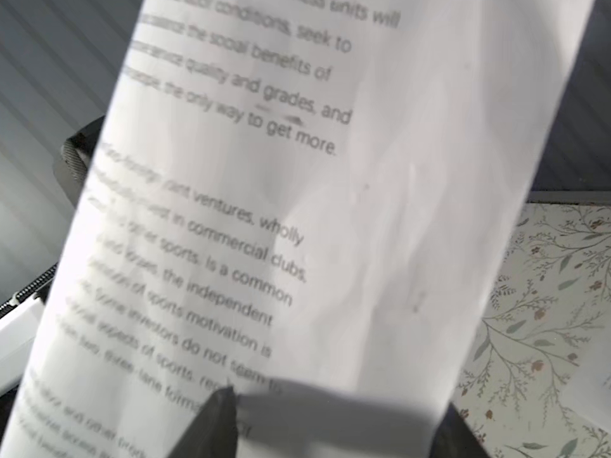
Question: Farther one, the spot at pixel (405, 353) or the spot at pixel (534, 321)? Format: JSON
Answer: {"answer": "spot at pixel (534, 321)"}

Question: Farther one, the spot at pixel (128, 366) or the spot at pixel (581, 343)? Format: JSON
Answer: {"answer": "spot at pixel (581, 343)"}

Question: Farther one, the spot at pixel (383, 370) or the spot at pixel (112, 35)? Format: JSON
Answer: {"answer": "spot at pixel (112, 35)"}

Question: How far do you reckon the spot at pixel (128, 366) is from the spot at pixel (320, 369)? (in centimeters) Format: JSON
Answer: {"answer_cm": 4.7}

Question: What's the depth of the spot at pixel (320, 369) in this frame? (in centimeters) Format: JSON
Answer: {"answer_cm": 8.9}

Question: Can you estimate how far the spot at pixel (581, 343) is from the spot at pixel (405, 353)? (in centimeters) Format: JSON
Answer: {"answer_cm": 47.5}

